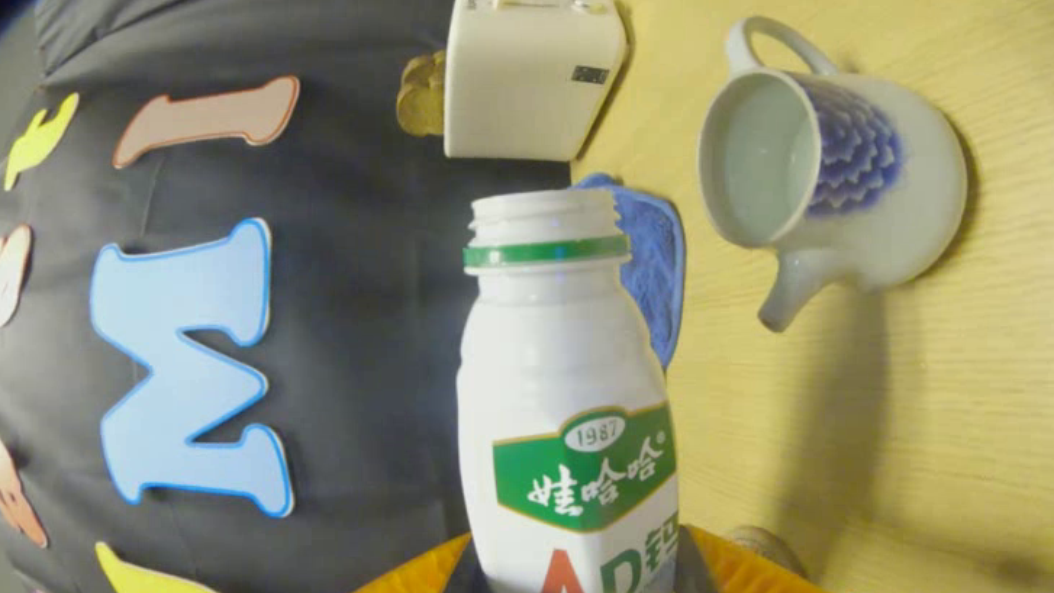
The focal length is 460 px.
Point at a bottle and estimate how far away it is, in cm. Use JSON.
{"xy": [563, 408], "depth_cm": 8.7}
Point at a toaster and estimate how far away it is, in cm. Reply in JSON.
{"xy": [538, 38], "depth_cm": 30.4}
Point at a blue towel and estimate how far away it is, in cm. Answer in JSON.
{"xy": [647, 216], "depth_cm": 36.4}
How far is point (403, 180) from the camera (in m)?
0.463
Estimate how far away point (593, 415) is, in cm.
8.7
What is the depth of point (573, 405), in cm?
8.7
